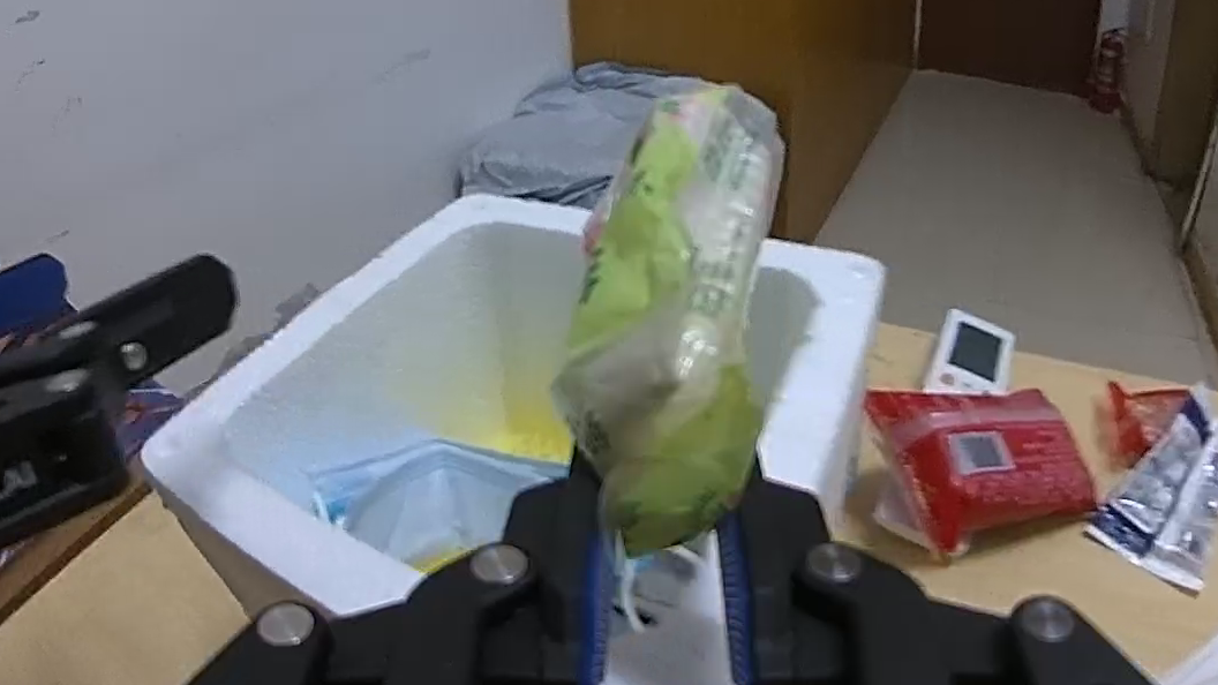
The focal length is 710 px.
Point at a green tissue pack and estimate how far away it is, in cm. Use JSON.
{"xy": [674, 339], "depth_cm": 9.1}
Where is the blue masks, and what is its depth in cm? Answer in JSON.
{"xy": [407, 487], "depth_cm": 22.5}
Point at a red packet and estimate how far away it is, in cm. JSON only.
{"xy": [976, 464], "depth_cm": 28.1}
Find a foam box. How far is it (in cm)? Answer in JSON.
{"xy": [382, 569], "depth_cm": 13.2}
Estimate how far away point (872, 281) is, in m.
0.223
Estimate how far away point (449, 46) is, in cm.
138.8
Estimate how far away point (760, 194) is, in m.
0.116
